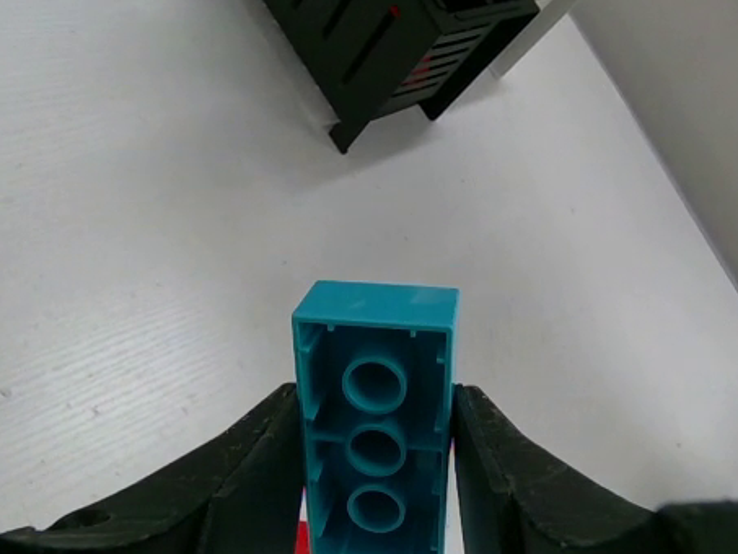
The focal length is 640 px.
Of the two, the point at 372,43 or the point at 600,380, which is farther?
the point at 600,380

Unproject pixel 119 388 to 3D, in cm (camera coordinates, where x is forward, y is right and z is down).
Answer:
(34.0, -13.2, 5.9)

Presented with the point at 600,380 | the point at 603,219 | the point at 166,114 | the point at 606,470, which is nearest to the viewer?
the point at 166,114

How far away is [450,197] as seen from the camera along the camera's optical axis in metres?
0.512

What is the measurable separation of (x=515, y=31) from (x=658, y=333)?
30.5cm

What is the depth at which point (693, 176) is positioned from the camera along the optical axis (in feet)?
2.372

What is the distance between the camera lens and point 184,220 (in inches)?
15.59

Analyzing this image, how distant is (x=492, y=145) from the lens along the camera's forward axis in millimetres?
561

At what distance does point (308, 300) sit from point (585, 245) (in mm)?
489

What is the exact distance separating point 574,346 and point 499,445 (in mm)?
442

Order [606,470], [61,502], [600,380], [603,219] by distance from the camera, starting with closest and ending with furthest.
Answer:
[61,502] → [606,470] → [600,380] → [603,219]

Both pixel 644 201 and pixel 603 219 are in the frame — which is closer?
pixel 603 219

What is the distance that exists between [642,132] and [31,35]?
1.920 feet

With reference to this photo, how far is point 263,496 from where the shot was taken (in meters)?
0.102

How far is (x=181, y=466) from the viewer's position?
94 mm

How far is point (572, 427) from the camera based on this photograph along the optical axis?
479mm

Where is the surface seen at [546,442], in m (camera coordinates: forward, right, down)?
(0.462, 0.133, 0.124)

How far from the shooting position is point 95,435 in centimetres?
32.5

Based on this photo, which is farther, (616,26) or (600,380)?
(616,26)

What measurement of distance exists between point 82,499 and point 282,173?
0.779 feet

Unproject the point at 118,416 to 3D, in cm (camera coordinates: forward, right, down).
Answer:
(33.4, -13.1, 7.3)

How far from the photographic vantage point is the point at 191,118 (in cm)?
42.7

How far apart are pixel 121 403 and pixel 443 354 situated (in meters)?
0.264
